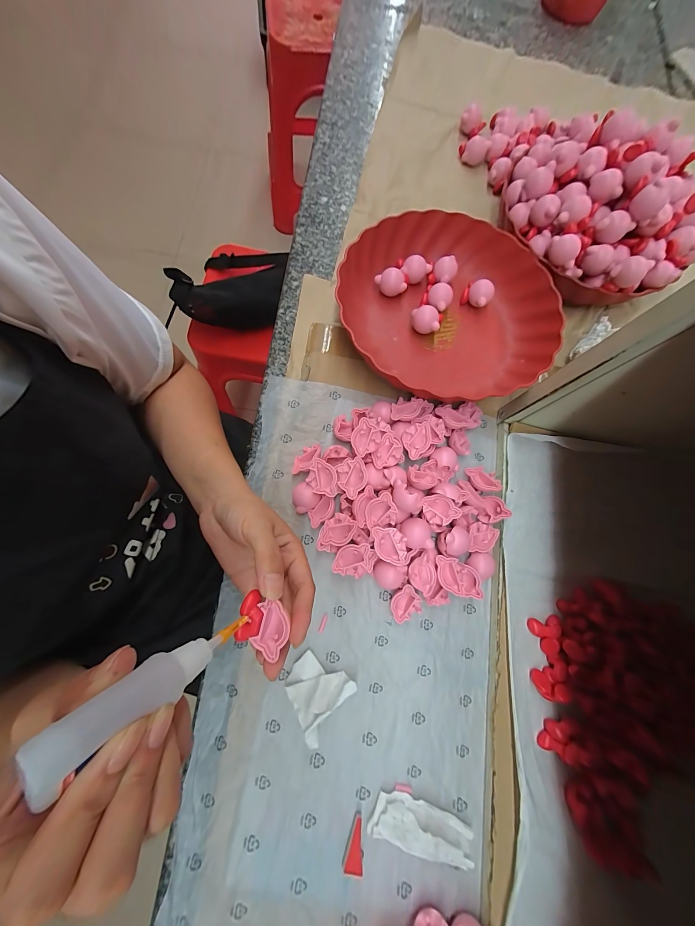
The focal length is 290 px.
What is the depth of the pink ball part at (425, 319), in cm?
34.4
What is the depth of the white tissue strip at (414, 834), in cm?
23.7
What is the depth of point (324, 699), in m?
0.236
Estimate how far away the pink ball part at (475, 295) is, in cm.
35.9
